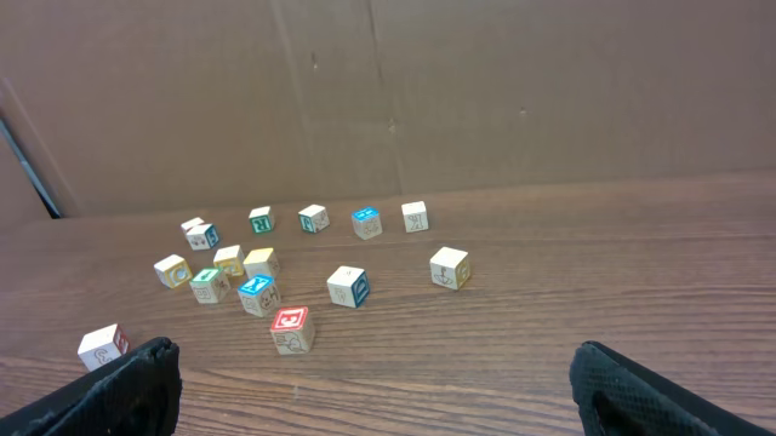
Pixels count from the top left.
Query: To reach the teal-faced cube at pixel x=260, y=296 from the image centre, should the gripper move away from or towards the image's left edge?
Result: Towards.
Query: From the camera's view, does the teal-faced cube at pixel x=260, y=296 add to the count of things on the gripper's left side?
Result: Yes.
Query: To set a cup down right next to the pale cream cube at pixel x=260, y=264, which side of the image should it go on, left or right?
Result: Left.
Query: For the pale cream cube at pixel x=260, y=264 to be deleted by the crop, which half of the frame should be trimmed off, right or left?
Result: Left.
